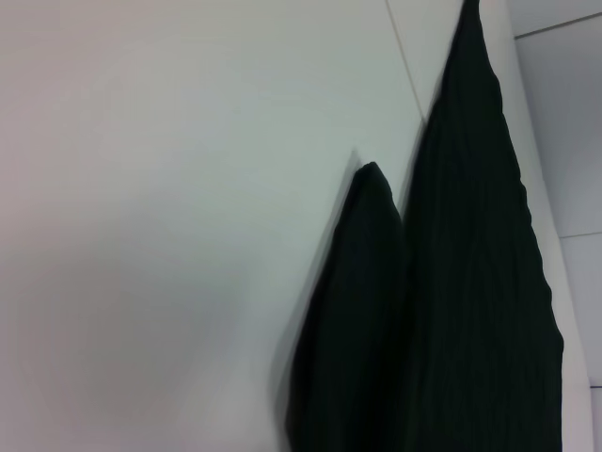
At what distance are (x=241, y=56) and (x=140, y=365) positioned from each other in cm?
11.0

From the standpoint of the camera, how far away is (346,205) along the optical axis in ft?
0.836

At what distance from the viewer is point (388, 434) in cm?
24.4

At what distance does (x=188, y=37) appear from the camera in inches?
6.70

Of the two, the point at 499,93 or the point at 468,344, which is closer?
the point at 468,344

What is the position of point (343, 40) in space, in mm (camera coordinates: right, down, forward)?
(24, -93, 281)

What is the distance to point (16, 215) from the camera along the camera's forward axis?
0.113 metres

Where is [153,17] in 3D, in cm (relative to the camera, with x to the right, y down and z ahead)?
(-3.8, -5.8, 15.7)

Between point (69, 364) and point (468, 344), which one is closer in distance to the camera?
point (69, 364)

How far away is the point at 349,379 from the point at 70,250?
13.8 cm

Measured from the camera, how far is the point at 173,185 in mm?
154

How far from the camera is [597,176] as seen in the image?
3.104ft

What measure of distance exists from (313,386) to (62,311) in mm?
106

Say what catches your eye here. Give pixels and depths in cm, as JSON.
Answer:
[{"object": "shirt", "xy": [480, 282], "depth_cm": 44.5}]

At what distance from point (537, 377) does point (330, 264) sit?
467 millimetres

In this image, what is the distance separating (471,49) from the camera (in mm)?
526

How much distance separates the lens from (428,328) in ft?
0.985

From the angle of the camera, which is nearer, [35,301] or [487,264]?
[35,301]
